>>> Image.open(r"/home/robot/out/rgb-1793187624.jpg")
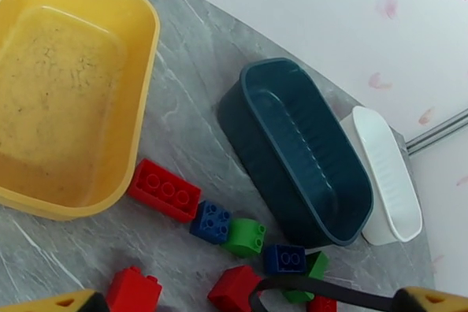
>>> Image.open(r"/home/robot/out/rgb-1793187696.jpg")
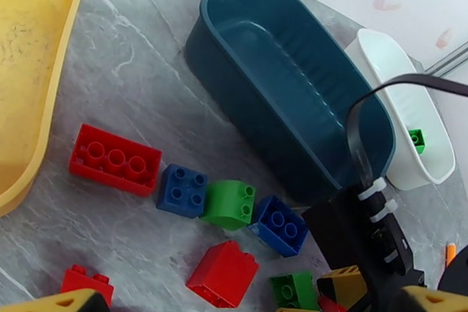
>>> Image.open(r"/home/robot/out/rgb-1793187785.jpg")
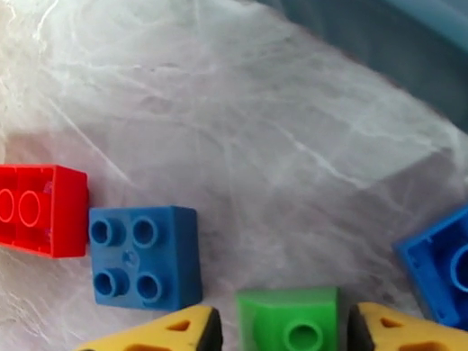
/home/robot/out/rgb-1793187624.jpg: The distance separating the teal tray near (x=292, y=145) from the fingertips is 39.3 centimeters.
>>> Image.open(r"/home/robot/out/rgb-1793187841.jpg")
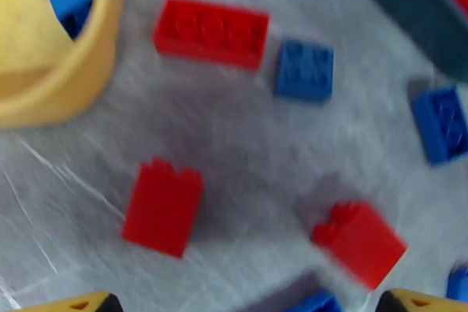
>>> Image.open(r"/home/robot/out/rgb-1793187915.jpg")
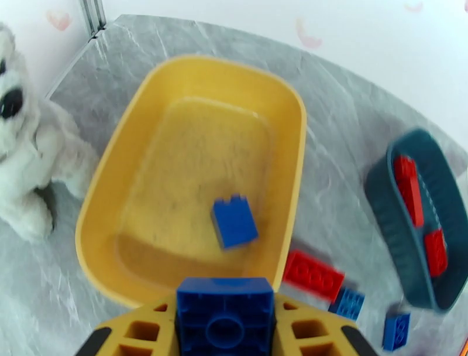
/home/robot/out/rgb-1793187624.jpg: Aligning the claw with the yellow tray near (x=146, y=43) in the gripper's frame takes 10.3 centimeters left and 3.6 centimeters up.
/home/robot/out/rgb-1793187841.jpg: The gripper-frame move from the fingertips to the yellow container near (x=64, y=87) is 8.9 centimeters left, 4.8 centimeters up and 7.4 centimeters forward.
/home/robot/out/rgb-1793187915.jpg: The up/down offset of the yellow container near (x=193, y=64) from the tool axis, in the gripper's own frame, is 8.7 centimeters up.
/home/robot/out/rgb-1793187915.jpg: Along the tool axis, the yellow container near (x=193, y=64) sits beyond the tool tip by 21.6 centimeters.
